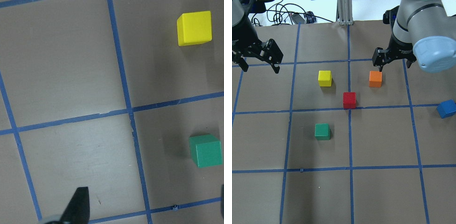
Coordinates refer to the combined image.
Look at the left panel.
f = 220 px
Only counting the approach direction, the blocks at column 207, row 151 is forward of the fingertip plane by 0.255 meters.
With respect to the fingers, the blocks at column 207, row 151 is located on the right.
